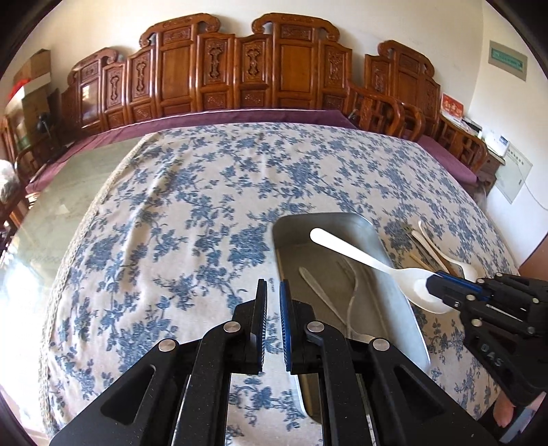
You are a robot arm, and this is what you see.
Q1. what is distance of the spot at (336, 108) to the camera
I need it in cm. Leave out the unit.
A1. 109.1

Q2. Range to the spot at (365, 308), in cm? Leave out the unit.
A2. 21.5

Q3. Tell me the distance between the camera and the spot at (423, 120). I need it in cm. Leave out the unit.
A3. 63.4

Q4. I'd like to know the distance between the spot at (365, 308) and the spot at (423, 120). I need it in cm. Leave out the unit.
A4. 88.5

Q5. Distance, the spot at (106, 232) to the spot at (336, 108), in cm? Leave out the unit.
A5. 130.1

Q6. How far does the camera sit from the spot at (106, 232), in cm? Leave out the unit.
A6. 26.5

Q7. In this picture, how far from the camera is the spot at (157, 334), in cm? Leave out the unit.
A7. 18.1

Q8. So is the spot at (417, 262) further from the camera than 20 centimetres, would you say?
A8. yes

